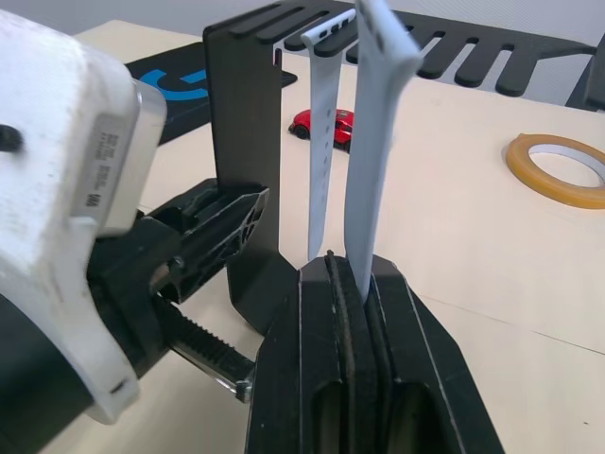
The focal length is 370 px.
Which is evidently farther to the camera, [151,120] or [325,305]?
[151,120]

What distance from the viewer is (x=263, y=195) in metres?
0.17

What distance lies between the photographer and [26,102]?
0.242ft

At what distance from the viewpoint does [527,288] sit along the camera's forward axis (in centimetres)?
26.7

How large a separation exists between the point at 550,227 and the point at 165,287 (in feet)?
1.05

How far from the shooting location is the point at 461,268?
27.8 centimetres

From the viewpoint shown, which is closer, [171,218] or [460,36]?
[460,36]

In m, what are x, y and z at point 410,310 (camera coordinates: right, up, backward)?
(0.019, -0.015, -0.067)

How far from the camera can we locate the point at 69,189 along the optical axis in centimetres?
7.6

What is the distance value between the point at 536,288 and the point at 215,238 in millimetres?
240

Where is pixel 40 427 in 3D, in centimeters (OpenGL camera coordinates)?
(-6.2, -4.8, -9.0)

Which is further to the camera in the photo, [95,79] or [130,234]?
[130,234]

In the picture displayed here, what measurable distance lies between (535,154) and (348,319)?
0.42 metres

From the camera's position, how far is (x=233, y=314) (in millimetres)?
237

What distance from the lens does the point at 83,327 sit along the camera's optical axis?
8.8cm

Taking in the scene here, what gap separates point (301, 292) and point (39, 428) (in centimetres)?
7.4

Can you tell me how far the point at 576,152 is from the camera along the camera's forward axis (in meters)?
0.40

